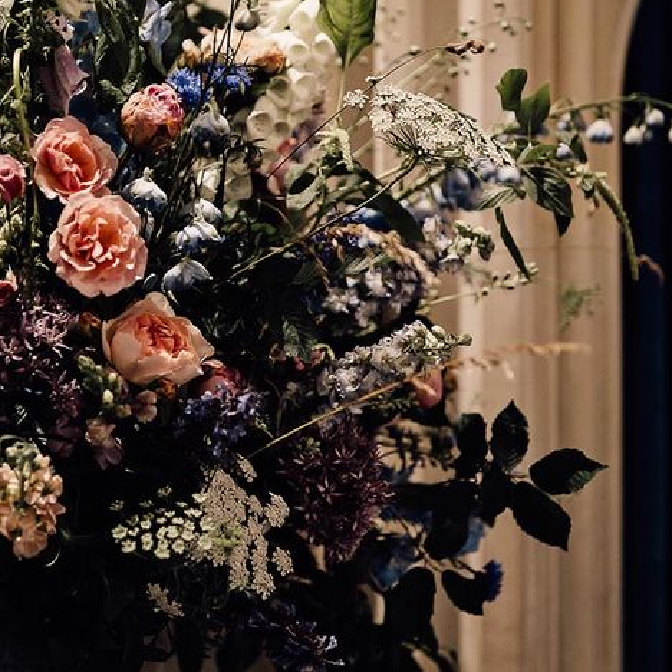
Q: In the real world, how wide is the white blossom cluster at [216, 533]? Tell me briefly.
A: Looks like 0.12 meters.
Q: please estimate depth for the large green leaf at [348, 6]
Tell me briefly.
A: About 1.98 meters.
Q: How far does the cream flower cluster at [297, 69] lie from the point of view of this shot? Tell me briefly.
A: About 2.11 meters.
